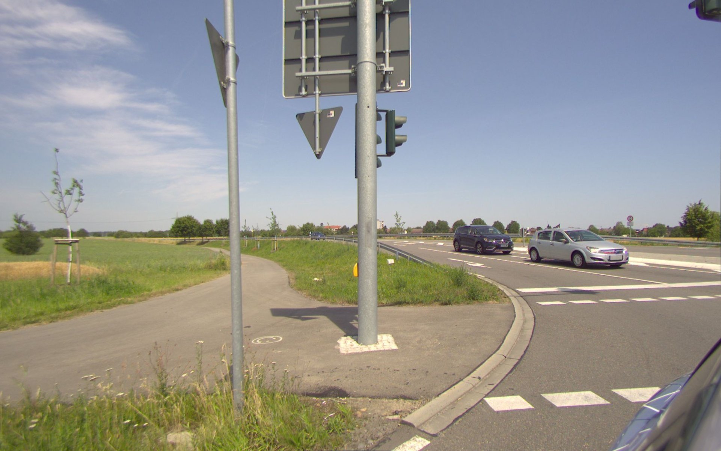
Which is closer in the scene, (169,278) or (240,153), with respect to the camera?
(240,153)

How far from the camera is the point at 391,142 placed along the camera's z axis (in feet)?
17.1

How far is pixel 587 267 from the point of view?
13699mm

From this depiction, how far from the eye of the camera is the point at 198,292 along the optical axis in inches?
446

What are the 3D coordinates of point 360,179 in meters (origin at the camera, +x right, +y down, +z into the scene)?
(0.06, -0.56, 5.17)

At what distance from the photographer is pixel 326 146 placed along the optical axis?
5.65 meters

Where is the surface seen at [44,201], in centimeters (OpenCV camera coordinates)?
(-1152, -71, 1380)

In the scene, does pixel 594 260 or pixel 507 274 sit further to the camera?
pixel 594 260

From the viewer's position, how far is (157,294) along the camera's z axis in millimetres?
11251

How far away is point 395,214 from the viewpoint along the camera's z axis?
63.6 m

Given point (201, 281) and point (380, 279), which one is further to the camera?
point (201, 281)

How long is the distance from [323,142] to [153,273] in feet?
59.1

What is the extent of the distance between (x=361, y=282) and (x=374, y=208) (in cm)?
728

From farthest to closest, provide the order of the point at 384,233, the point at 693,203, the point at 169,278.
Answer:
the point at 384,233
the point at 693,203
the point at 169,278

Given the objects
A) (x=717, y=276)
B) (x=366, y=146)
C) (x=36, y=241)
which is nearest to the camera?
(x=366, y=146)

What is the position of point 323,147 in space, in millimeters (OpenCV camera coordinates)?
(-484, -1082, 5700)

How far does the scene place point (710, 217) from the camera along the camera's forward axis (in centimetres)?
3538

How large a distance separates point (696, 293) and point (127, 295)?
46.3 feet

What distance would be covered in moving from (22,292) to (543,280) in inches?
600

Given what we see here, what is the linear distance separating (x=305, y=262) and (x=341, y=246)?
318cm

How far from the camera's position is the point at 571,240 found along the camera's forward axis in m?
14.4

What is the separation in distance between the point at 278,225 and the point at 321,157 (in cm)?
5153

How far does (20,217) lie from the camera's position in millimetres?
61027
